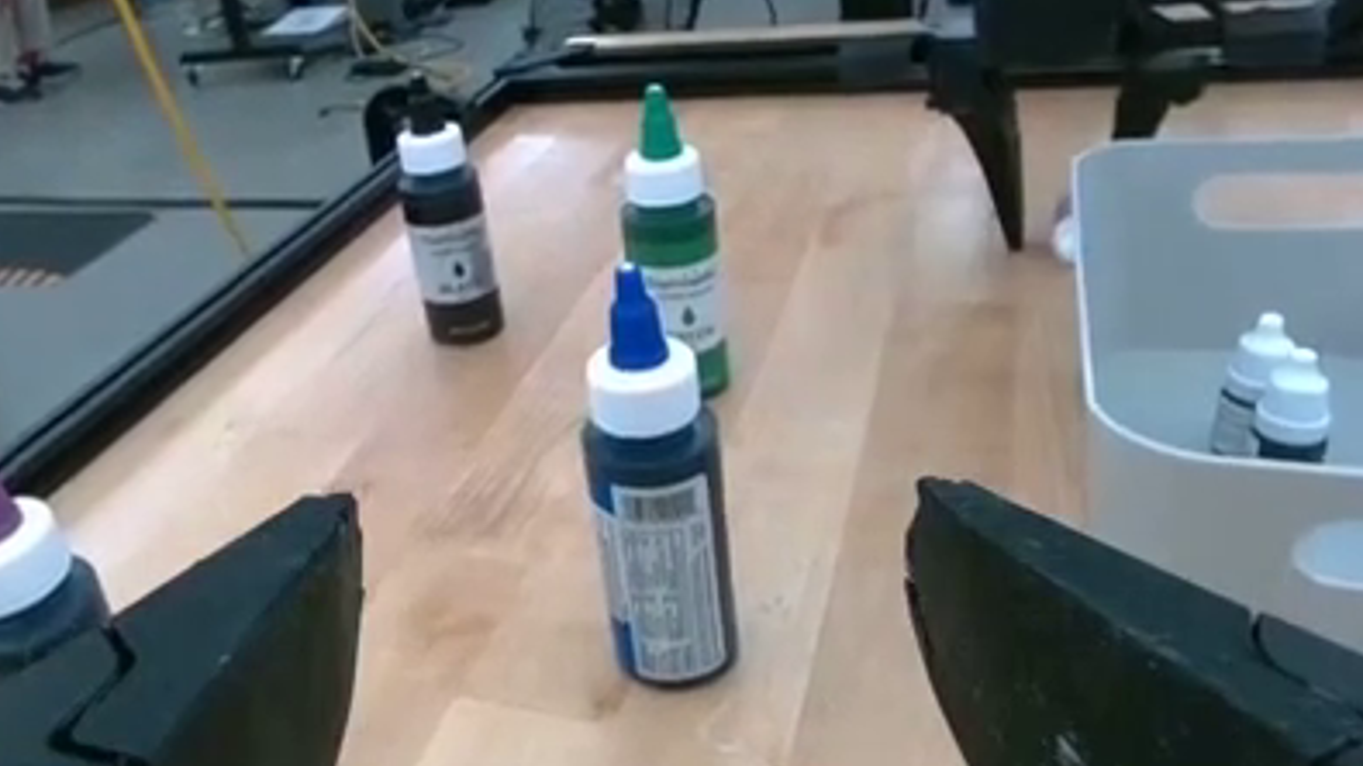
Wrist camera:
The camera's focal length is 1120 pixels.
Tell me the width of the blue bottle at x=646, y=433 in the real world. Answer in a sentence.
For the blue bottle at x=646, y=433, the width is 34 millimetres.

